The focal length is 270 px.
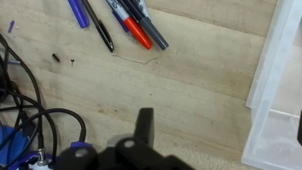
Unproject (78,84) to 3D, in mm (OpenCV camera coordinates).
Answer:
(-116, -1, 453)

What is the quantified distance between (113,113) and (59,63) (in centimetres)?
11.8

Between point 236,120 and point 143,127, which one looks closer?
point 143,127

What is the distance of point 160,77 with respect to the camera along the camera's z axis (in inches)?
15.94

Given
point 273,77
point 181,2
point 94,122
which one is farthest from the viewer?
point 94,122

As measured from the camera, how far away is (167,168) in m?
0.091

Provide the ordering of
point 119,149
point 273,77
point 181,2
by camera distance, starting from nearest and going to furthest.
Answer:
point 119,149, point 273,77, point 181,2

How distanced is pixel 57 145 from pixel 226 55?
34.1cm

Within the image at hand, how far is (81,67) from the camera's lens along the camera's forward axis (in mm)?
440

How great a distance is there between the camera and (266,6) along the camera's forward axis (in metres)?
0.330

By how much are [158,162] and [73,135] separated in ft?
1.390

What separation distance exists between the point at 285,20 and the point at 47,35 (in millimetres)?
348

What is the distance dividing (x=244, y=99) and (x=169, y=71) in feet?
0.377

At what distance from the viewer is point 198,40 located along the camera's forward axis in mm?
370

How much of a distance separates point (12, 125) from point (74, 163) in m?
0.480

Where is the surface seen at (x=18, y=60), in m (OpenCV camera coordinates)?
(-0.215, -0.039, 0.466)

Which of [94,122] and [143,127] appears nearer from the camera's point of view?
[143,127]

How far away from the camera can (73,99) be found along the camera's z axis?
18.31 inches

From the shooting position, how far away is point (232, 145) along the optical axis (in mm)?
405

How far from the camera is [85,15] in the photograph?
40.3 cm

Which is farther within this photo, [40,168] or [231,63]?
[40,168]

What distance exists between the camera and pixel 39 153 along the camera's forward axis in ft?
1.592

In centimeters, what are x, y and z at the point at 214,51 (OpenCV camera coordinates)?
(8.9, -4.6, 36.8)
